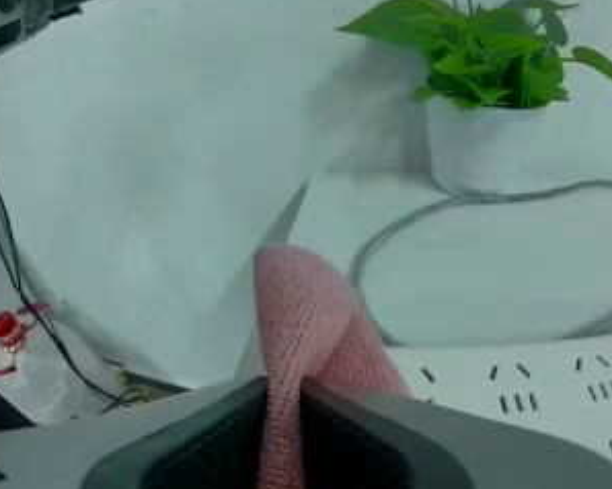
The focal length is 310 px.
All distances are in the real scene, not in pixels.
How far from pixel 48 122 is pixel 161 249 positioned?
29.0cm

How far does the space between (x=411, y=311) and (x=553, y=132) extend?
27.2cm

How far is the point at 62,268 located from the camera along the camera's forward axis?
0.638m

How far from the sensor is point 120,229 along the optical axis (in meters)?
0.503

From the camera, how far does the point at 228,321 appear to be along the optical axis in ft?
1.914

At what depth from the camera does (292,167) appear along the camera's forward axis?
36.8 centimetres

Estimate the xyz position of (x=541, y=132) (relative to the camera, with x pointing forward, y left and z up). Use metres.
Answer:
(0.275, -0.254, 0.117)

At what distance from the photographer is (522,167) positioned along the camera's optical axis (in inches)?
11.77

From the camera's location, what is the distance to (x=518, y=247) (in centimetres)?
21.6

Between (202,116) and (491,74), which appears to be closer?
(491,74)

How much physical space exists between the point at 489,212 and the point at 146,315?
681 millimetres

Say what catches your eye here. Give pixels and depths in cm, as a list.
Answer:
- cloth (300, 309): 10.7 cm

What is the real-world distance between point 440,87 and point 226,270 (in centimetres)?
41.0

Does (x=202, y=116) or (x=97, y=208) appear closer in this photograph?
(x=202, y=116)

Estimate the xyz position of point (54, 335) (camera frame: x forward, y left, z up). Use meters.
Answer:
(0.763, 0.752, -0.285)

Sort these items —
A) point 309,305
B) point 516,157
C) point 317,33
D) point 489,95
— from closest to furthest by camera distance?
point 309,305 → point 489,95 → point 516,157 → point 317,33

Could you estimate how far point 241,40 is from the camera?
28.9cm

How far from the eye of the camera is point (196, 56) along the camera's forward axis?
307 mm
